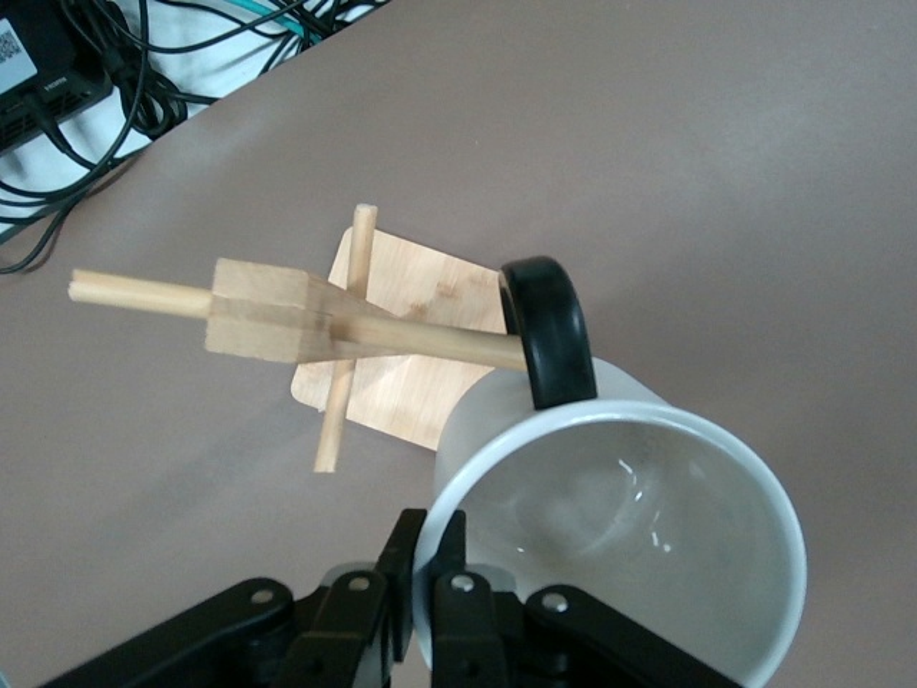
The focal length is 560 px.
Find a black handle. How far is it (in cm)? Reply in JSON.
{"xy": [542, 311], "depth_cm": 14.1}
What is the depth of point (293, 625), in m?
0.109
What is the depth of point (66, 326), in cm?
49.1
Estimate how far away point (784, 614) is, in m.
0.146
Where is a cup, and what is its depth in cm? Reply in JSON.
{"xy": [609, 493], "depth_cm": 22.4}
